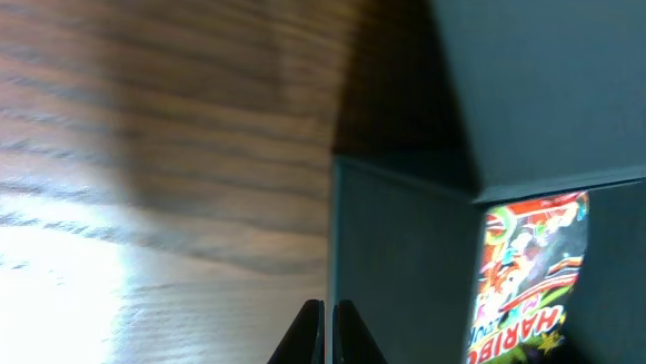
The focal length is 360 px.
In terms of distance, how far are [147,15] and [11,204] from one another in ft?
0.246

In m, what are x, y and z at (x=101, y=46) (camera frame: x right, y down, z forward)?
(-0.071, -0.044, 0.116)

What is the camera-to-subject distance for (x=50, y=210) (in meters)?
0.120

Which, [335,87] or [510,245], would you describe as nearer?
[335,87]

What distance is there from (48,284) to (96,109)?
63 mm

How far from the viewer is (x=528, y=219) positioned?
19.3 cm

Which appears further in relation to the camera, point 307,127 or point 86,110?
point 307,127

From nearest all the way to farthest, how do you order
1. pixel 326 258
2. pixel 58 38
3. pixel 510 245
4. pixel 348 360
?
pixel 348 360, pixel 58 38, pixel 326 258, pixel 510 245

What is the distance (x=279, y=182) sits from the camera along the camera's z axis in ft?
0.502

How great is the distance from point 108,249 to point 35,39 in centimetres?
7.1

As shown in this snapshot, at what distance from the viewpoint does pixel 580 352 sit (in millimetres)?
235

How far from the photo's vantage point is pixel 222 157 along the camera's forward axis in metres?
0.141

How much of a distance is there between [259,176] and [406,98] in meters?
0.078

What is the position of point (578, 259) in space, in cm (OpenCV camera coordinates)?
(16.2, 4.9, 22.3)

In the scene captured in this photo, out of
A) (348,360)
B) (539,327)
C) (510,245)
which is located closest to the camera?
(348,360)

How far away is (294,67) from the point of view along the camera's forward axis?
14.5cm

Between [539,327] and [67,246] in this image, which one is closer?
[67,246]

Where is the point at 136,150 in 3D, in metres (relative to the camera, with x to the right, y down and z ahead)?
(-0.066, -0.011, 0.127)

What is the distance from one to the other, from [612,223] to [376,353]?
211mm

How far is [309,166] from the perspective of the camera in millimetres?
157

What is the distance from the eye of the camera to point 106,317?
135 mm

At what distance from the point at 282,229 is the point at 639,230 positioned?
195mm

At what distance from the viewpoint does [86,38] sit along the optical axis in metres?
0.114
